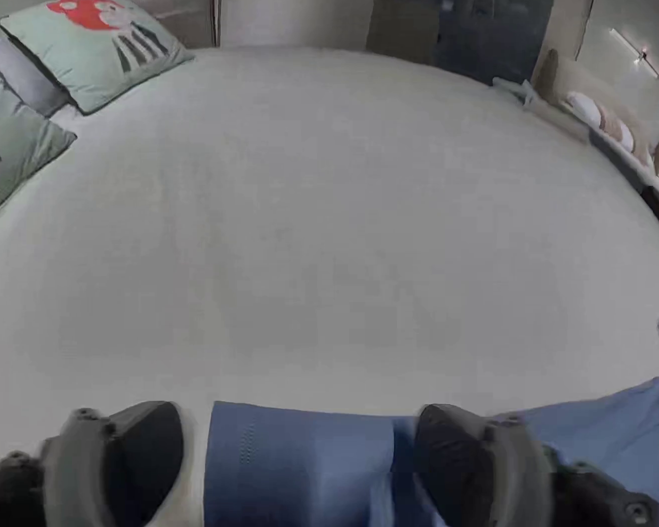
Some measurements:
depth at the spot at pixel x=449, y=228: 8.8 in
depth reading for the spot at pixel x=105, y=144: 10.9 in
lens-to-spot at pixel x=283, y=351 distance: 5.6 in
the spot at pixel x=137, y=254 camera distance: 6.8 in
the spot at pixel x=327, y=163 minus the spot at pixel x=424, y=327 depth: 4.1 in
distance between the spot at pixel x=283, y=351 and the spot at pixel x=424, y=327: 3.3 in
